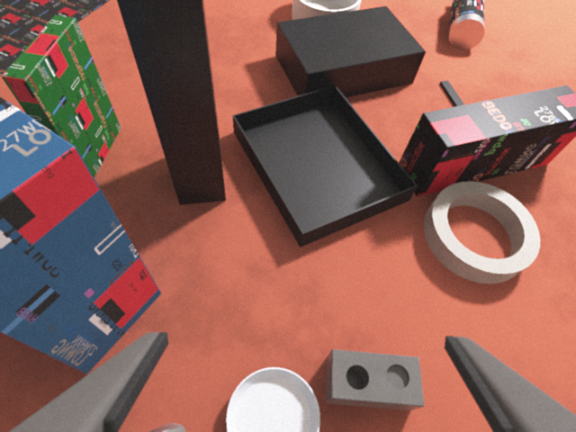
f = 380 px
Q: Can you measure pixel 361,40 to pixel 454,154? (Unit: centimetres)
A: 21.1
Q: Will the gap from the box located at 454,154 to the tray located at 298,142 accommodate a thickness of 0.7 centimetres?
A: yes
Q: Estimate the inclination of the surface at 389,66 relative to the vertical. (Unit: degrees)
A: 0
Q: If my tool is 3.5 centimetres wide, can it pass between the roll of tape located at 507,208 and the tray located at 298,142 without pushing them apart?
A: no
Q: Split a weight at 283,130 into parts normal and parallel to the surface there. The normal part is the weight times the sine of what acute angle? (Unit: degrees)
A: 90
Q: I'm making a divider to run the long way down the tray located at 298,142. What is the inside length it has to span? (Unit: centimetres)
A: 16.5
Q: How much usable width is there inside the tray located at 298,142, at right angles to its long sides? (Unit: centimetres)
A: 13.1
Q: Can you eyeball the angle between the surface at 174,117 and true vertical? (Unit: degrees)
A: 0
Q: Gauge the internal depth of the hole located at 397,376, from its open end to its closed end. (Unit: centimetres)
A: 0.5
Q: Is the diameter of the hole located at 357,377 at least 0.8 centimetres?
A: yes
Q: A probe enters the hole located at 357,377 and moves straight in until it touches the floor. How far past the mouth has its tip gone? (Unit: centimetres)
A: 2.0
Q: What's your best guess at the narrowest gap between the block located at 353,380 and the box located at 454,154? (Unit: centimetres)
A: 17.9
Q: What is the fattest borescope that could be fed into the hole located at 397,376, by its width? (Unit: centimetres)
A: 1.8
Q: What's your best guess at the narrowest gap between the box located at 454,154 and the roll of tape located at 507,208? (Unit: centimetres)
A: 0.8
